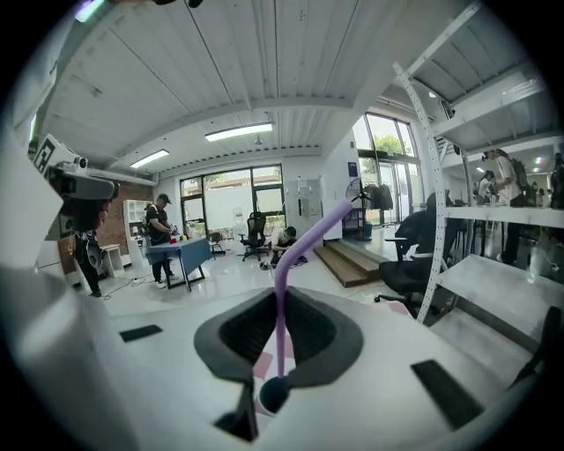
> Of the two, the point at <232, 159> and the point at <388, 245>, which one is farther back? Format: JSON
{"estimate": "point at <232, 159>"}
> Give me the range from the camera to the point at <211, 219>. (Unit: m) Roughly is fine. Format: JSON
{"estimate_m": 3.9}
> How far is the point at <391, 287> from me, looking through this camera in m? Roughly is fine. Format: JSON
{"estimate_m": 0.8}
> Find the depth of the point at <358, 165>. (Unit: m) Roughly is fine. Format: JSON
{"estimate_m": 3.5}
